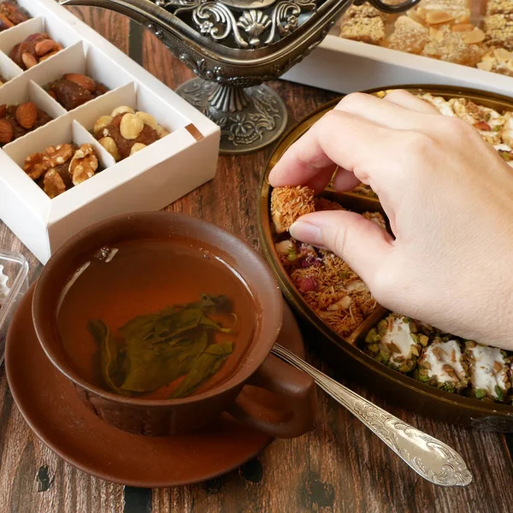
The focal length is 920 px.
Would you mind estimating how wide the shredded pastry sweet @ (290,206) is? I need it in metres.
0.025 metres
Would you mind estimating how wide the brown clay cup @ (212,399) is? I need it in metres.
0.088 metres
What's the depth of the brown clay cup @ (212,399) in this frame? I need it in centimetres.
34.7 centimetres
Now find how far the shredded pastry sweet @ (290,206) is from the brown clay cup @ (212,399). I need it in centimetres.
13.1 centimetres
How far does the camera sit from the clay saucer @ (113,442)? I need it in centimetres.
38.0 centimetres
